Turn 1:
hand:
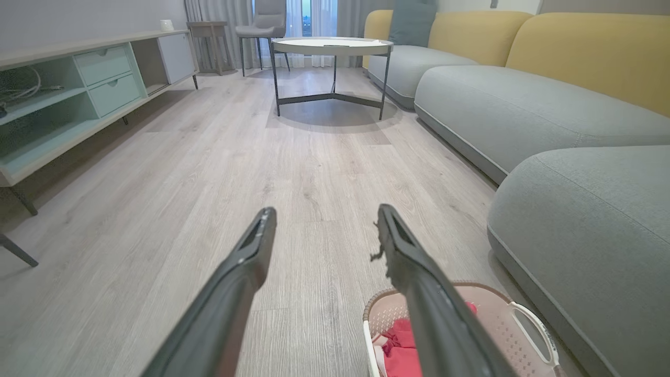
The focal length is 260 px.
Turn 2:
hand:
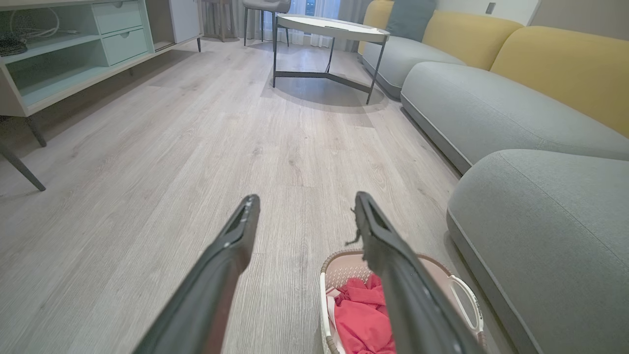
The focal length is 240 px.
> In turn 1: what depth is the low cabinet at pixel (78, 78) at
Roughly 43 inches.
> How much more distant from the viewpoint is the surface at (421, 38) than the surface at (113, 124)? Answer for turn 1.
Just about 43 inches.
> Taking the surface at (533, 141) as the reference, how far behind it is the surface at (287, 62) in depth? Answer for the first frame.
Around 100 inches, I think.
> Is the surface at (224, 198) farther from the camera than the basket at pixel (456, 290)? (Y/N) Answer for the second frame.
Y
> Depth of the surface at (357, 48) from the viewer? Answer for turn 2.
131 inches or so.
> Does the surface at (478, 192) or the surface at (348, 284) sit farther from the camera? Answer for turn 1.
I'd go with the surface at (478, 192).
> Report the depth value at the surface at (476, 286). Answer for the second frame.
Depth: 26 inches.
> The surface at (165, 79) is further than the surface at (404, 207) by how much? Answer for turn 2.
The surface at (165, 79) sits 31 inches further back.
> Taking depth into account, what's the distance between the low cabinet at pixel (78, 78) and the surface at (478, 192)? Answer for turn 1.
That's roughly 71 inches.
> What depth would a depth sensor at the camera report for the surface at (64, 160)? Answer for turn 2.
The camera is 35 inches from the surface at (64, 160).
